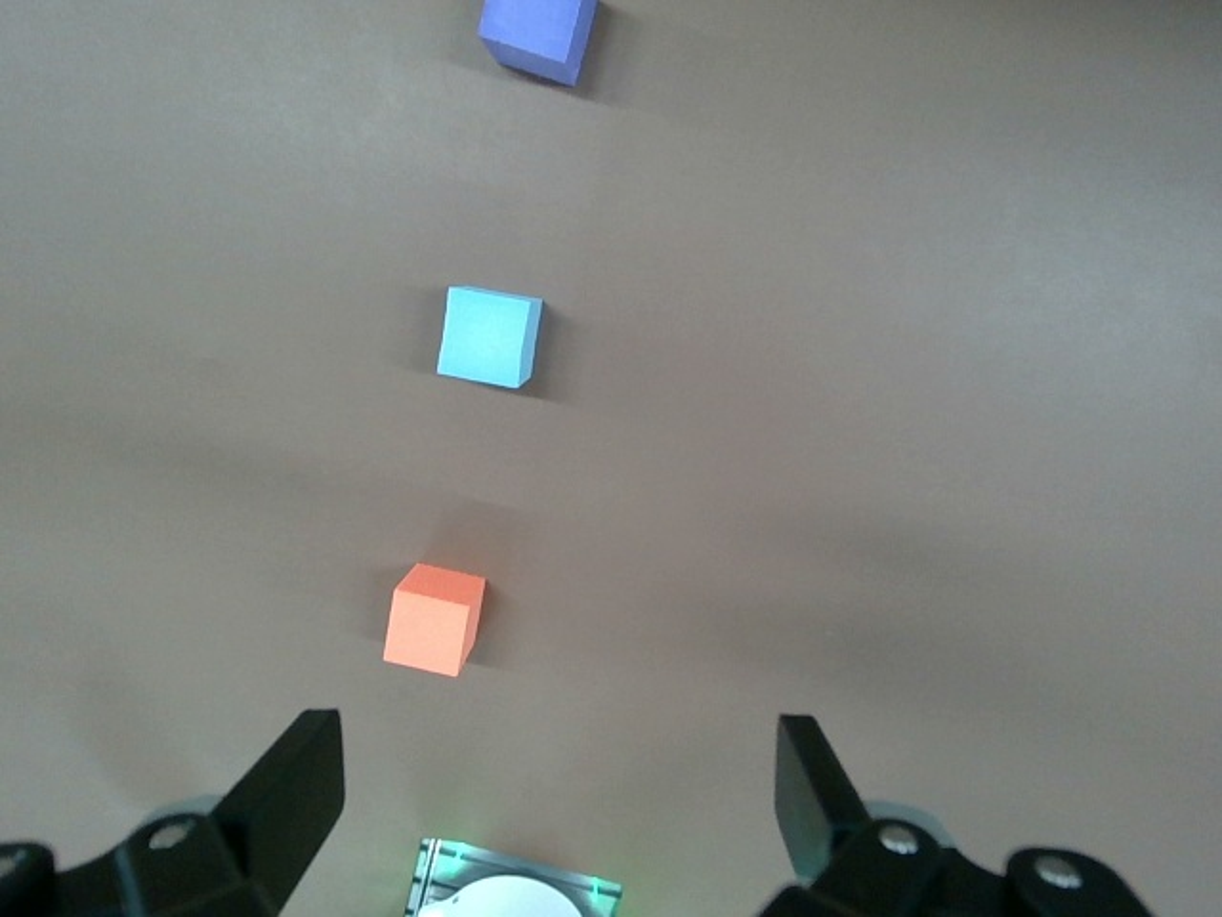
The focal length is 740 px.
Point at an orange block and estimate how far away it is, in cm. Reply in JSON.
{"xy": [434, 606], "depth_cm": 56.6}
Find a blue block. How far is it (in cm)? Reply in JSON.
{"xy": [489, 335], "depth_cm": 51.4}
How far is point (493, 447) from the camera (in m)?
0.60
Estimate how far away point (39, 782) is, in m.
0.69
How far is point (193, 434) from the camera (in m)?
0.60
